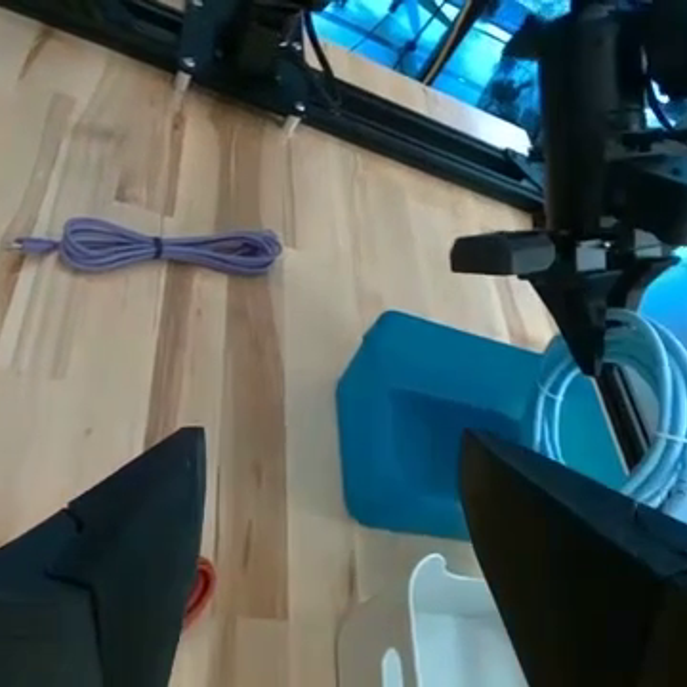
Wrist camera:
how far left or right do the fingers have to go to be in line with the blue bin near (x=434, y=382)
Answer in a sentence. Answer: It's 3.9 inches to the right.
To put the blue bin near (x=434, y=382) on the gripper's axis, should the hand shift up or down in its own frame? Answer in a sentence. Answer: It's down in the gripper's frame.
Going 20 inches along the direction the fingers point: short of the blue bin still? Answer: No.
